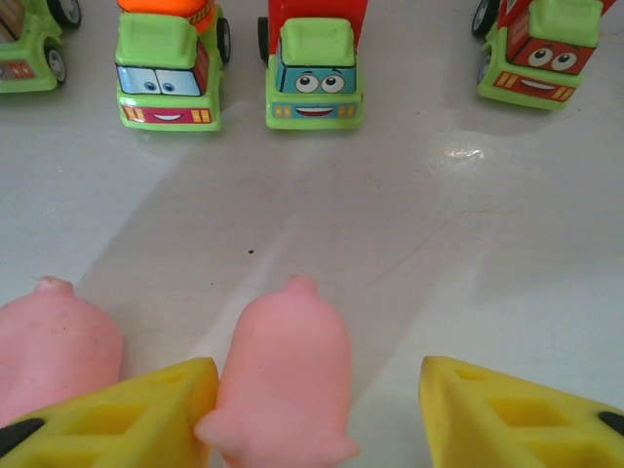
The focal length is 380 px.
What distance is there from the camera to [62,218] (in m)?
0.112

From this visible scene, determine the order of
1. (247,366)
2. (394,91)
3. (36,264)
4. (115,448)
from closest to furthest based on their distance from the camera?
(115,448) < (247,366) < (36,264) < (394,91)

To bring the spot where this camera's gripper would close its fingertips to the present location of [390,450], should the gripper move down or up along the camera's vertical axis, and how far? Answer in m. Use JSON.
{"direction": "down", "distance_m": 0.022}

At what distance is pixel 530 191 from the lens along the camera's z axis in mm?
123

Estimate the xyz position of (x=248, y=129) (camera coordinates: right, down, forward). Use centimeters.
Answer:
(-2.1, -3.4, 12.4)

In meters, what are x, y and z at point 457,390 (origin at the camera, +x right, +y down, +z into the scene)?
(0.027, 0.030, 0.072)

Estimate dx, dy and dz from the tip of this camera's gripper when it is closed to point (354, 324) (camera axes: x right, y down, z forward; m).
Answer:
(0.010, -0.009, 0.014)

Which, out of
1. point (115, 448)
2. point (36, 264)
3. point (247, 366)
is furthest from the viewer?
point (36, 264)

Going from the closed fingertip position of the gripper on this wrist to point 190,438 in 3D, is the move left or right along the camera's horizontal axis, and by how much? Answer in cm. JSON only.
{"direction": "left", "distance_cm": 2.6}

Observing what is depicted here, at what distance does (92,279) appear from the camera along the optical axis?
0.108 metres

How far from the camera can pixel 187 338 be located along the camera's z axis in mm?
104

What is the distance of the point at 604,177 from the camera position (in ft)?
0.412

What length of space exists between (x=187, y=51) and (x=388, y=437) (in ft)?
0.372

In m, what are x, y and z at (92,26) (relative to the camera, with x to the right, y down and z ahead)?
(-0.077, -0.072, 0.132)

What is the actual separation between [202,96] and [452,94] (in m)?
0.084

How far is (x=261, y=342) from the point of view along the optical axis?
8.0cm

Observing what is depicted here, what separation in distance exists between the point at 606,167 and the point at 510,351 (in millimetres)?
72

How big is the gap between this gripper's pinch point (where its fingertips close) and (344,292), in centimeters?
2.6

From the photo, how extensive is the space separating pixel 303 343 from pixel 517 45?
10.6 centimetres

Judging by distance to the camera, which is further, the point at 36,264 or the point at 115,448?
the point at 36,264

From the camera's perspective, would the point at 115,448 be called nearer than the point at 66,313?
Yes

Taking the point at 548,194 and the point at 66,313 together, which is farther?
the point at 548,194

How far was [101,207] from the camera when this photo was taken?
114 mm

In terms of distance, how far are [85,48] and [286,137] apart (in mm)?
77

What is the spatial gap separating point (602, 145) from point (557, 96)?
0.025 m

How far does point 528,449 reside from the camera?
5.4cm

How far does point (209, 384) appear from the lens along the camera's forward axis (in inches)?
3.37
